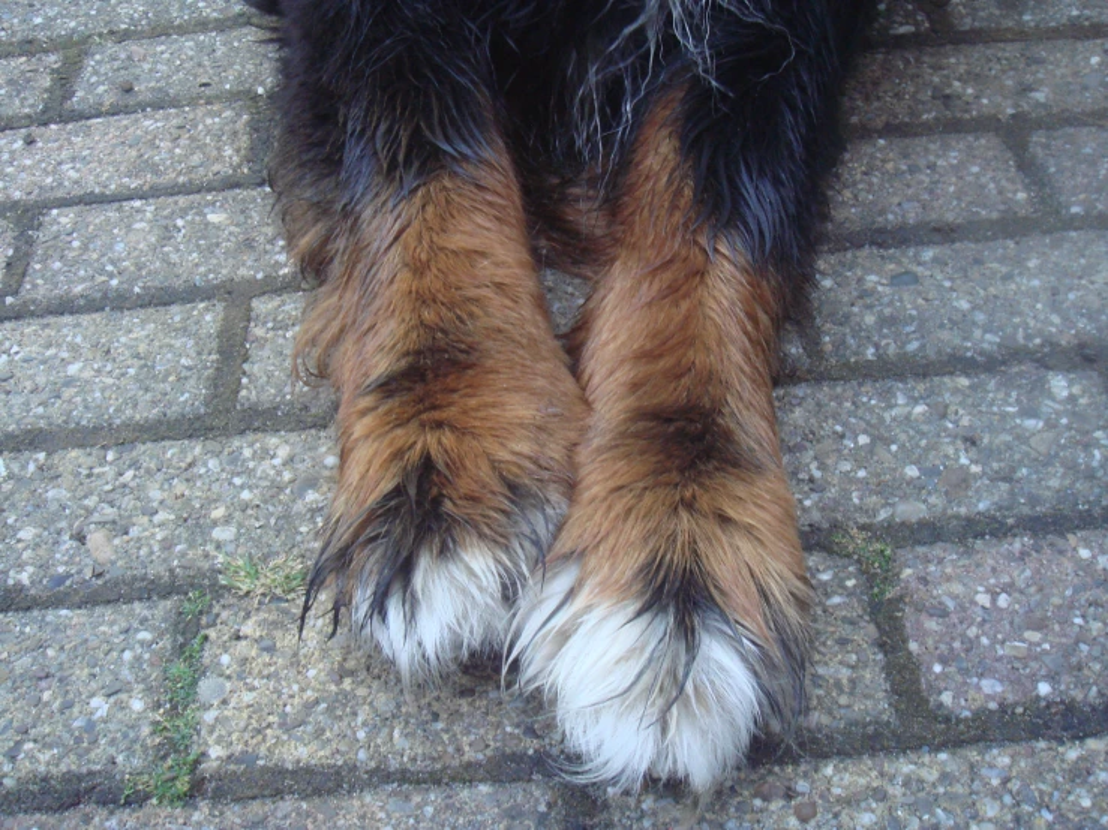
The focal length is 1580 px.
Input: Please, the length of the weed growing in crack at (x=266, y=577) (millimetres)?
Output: approximately 29 mm
